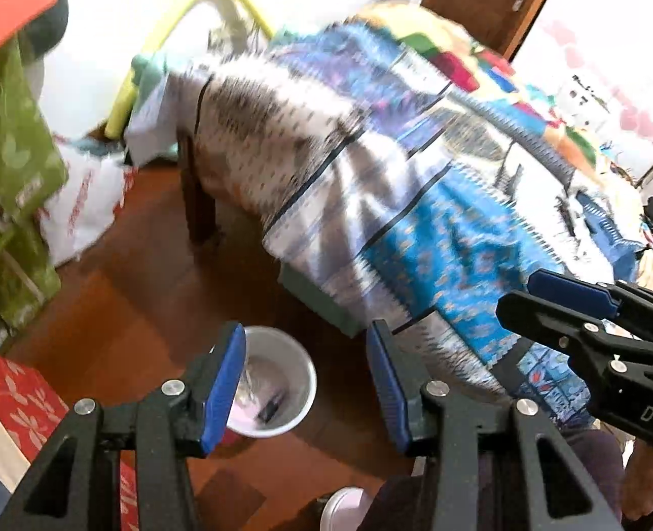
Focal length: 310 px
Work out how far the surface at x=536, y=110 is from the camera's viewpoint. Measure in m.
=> 0.644 m
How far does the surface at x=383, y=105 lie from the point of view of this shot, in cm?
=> 39.2 cm
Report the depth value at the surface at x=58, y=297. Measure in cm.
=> 56.0 cm
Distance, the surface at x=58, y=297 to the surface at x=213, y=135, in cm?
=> 59.9 cm
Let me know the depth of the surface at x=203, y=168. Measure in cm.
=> 44.6 cm
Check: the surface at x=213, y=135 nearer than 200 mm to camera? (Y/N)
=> N
